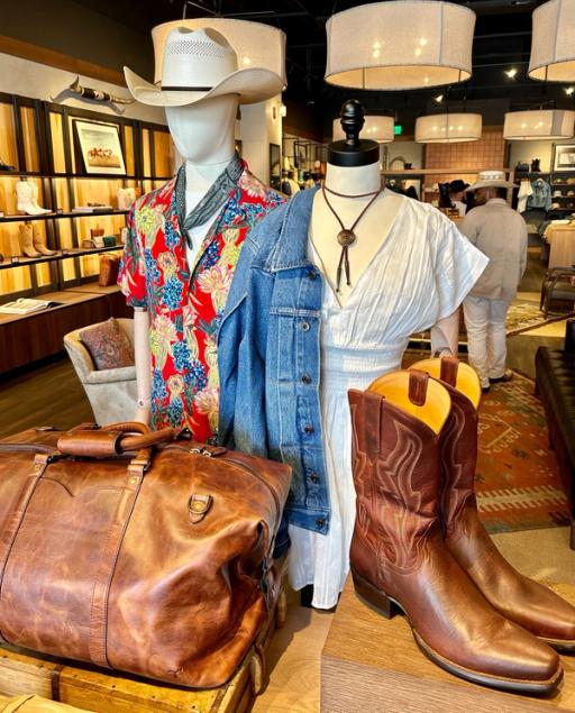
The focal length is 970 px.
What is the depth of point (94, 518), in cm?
175.9
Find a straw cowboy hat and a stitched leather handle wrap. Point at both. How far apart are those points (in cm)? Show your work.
Straw cowboy hat: pixel (202, 73), depth ≈ 225.7 cm
Stitched leather handle wrap: pixel (113, 440), depth ≈ 179.9 cm
Difference across the image ≈ 82.7 cm
Depth difference = 225.7 − 179.9 = 45.8 cm
Total distance = √(difference across the image² + depth difference²) = √(82.7² + 45.8²) = 94.5 cm
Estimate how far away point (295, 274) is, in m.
2.160
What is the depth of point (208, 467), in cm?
180.2
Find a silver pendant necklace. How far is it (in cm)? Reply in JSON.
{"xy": [347, 232], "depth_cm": 222.3}
